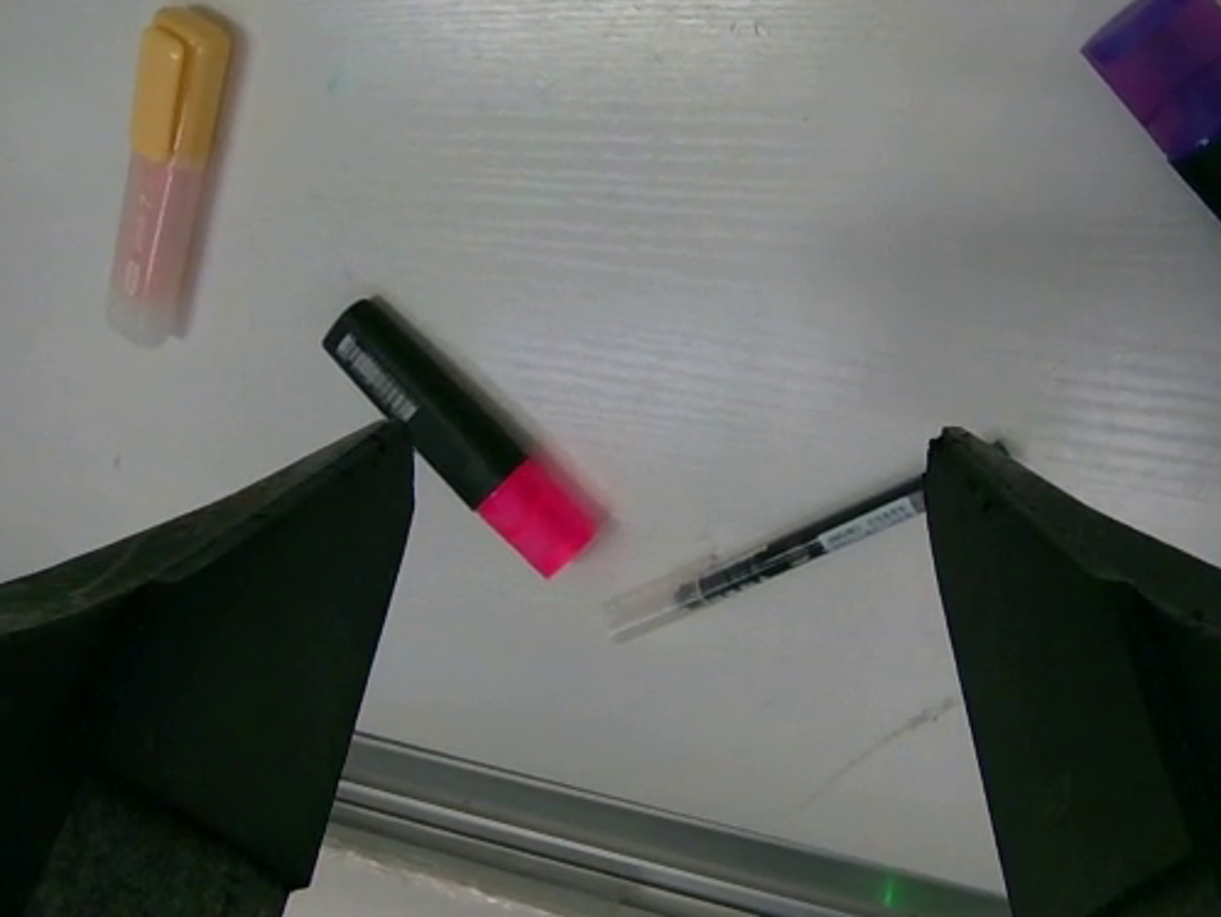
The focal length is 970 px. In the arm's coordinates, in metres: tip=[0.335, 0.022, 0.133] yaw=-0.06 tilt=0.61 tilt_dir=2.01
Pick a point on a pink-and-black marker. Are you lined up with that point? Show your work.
Pink-and-black marker: pixel (464, 440)
Where the gripper would land if lowered vertically: (825, 254)
Offset right in the picture ~ -0.108 m
Offset up in the picture ~ -0.067 m
Picture right, in the arm's axes = (cos(yaw), sin(yaw)) = (cos(-0.06), sin(-0.06)) = (0.998, -0.060)
Picture up, in the arm's axes = (-sin(yaw), cos(yaw)) = (0.060, 0.998)
Move = offset right * picture right + offset up * picture up = -0.108 * (0.998, -0.060) + (-0.067) * (0.060, 0.998) = (-0.112, -0.060) m
New position = tip + move = (0.335, 0.022) + (-0.112, -0.060) = (0.223, -0.038) m
Distance to move = sqrt((-0.112)**2 + (-0.060)**2) = 0.127 m
Lined up (within 0.02 m)? 0.127 >= 0.02, so no
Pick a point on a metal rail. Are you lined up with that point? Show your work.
Metal rail: pixel (636, 829)
Where the gripper would land if lowered vertically: (825, 254)
Offset right in the picture ~ -0.062 m
Offset up in the picture ~ -0.230 m
Picture right, in the arm's axes = (cos(yaw), sin(yaw)) = (cos(-0.06), sin(-0.06)) = (0.998, -0.060)
Picture up, in the arm's axes = (-sin(yaw), cos(yaw)) = (0.060, 0.998)
Move = offset right * picture right + offset up * picture up = -0.062 * (0.998, -0.060) + (-0.230) * (0.060, 0.998) = (-0.076, -0.226) m
New position = tip + move = (0.335, 0.022) + (-0.076, -0.226) = (0.259, -0.204) m
Distance to move = sqrt((-0.076)**2 + (-0.226)**2) = 0.238 m
Lined up (within 0.02 m)? 0.238 >= 0.02, so no
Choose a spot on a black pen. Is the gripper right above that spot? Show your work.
Black pen: pixel (780, 552)
Where the gripper would land if lowered vertically: (825, 254)
Offset right in the picture ~ -0.009 m
Offset up in the picture ~ -0.093 m
Picture right, in the arm's axes = (cos(yaw), sin(yaw)) = (cos(-0.06), sin(-0.06)) = (0.998, -0.060)
Picture up, in the arm's axes = (-sin(yaw), cos(yaw)) = (0.060, 0.998)
Move = offset right * picture right + offset up * picture up = -0.009 * (0.998, -0.060) + (-0.093) * (0.060, 0.998) = (-0.015, -0.092) m
New position = tip + move = (0.335, 0.022) + (-0.015, -0.092) = (0.320, -0.070) m
Distance to move = sqrt((-0.015)**2 + (-0.092)**2) = 0.093 m
Lined up (within 0.02 m)? 0.093 >= 0.02, so no
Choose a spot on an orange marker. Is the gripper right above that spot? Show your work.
Orange marker: pixel (170, 170)
Where the gripper would land if lowered vertically: (825, 254)
Offset right in the picture ~ -0.204 m
Offset up in the picture ~ 0.012 m
Picture right, in the arm's axes = (cos(yaw), sin(yaw)) = (cos(-0.06), sin(-0.06)) = (0.998, -0.060)
Picture up, in the arm's axes = (-sin(yaw), cos(yaw)) = (0.060, 0.998)
Move = offset right * picture right + offset up * picture up = -0.204 * (0.998, -0.060) + 0.012 * (0.060, 0.998) = (-0.203, 0.024) m
New position = tip + move = (0.335, 0.022) + (-0.203, 0.024) = (0.132, 0.046) m
Distance to move = sqrt((-0.203)**2 + 0.024**2) = 0.204 m
Lined up (within 0.02 m)? 0.204 >= 0.02, so no
